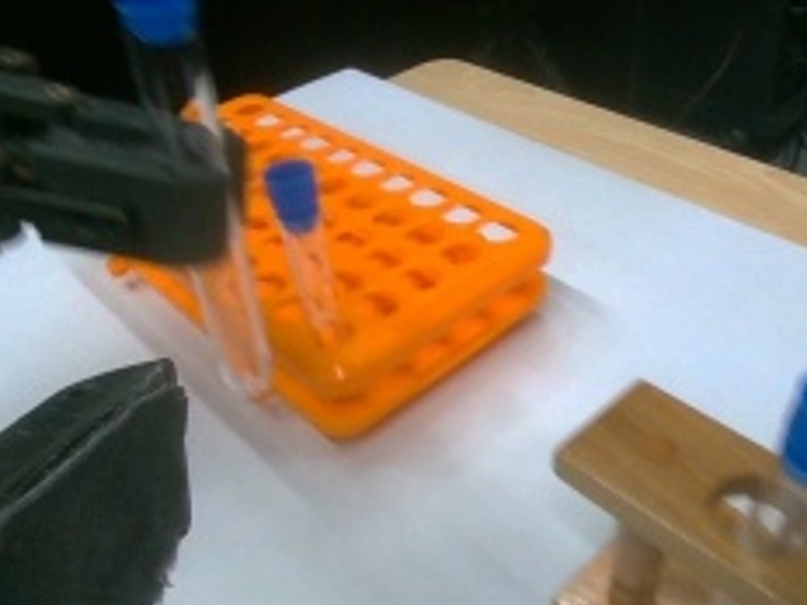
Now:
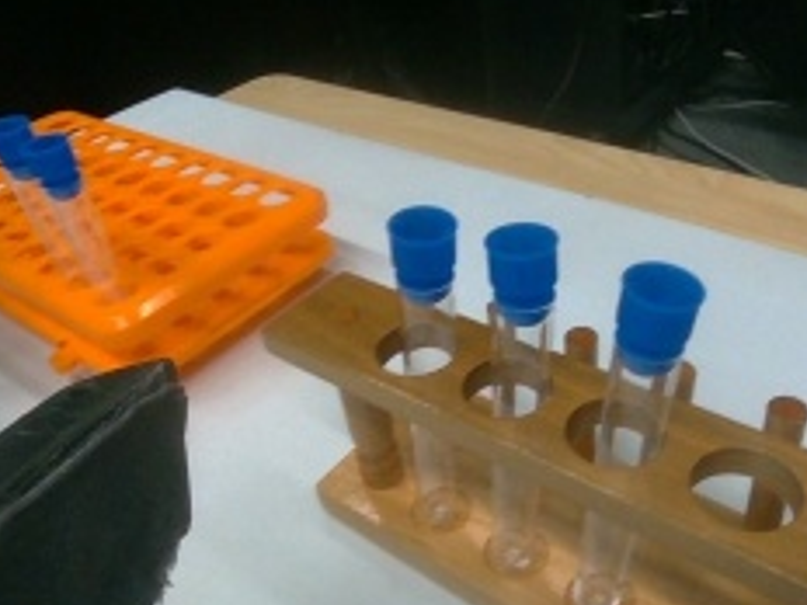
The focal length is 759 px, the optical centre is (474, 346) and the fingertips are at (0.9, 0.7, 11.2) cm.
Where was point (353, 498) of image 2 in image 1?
out of view
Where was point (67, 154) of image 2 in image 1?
[311, 184]
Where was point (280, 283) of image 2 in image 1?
[491, 326]
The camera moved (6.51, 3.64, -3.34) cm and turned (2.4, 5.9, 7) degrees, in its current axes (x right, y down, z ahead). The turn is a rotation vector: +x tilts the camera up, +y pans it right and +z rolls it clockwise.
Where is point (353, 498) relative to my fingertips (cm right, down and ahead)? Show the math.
In image 1: out of view, so can't triangulate
Depth ≈ 25.7 cm
Right of the camera = (x - centre x) × depth / focal length = (353 - 474) × 25.7 / 759 = -4.1 cm
Down from the camera = (y - centre y) × depth / focal length = (498 - 346) × 25.7 / 759 = 5.1 cm
Offset = (right, down, depth) - fingertips = (-4.1, 5.1, 25.7) - (0.9, 0.7, 11.2) = (-5.0, 4.4, 14.5) cm
Would closing now pinch that exact spot? no
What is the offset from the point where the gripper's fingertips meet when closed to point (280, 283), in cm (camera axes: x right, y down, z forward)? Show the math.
In image 1: (491, 326)
Lens distortion: small
Without the rotation = (491, 326) rotated by (-2.4, -5.9, -7) degrees = (412, 361)
Disparity in x = 412 - 280 = 132 px
Pixels from centre = 412 - 474 = -62 px
Depth = (focal length × move right - pixels from centre × move ahead) / disparity = (759 × 6.51 - (-62) × (-3.34)) / 132 = (4941.09 - 207.08) / 132 = 4734.01 / 132 = 35.9 cm
Right of the camera = (x - centre x) × depth / focal length = (280 - 474) × 35.9 / 759 = -9.2 cm
Down from the camera = (y - centre y) × depth / focal length = (283 - 346) × 35.9 / 759 = -3.0 cm
Offset = (right, down, depth) - fingertips = (-9.2, -3.0, 35.9) - (0.9, 0.7, 11.2) = (-10.1, -3.7, 24.7) cm
Would closing now pinch that exact spot? no
